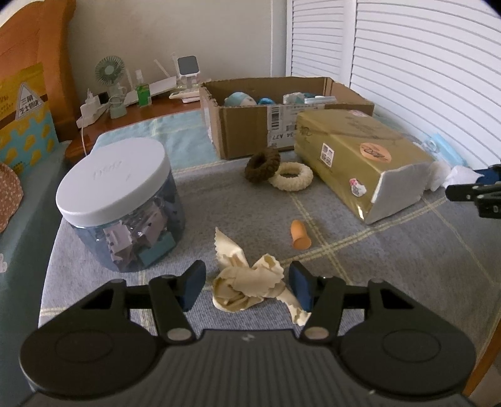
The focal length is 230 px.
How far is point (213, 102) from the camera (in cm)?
23.3
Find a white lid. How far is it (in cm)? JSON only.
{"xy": [122, 174], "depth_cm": 14.4}
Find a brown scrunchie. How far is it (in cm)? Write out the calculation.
Pixel: (263, 164)
Endpoints: (244, 175), (280, 157)
Size in the image = √((280 - 244)² + (175 - 157)²) = 40 px
True size ≈ 3.9 cm
Distance from the camera = focal length · true size / size in the image = 230 · 3.9 / 40 = 22.4 cm
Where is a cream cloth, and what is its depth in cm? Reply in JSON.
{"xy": [240, 286], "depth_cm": 12.7}
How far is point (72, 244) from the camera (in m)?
0.186
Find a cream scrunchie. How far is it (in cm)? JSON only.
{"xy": [298, 182], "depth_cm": 22.3}
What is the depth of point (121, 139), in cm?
35.1
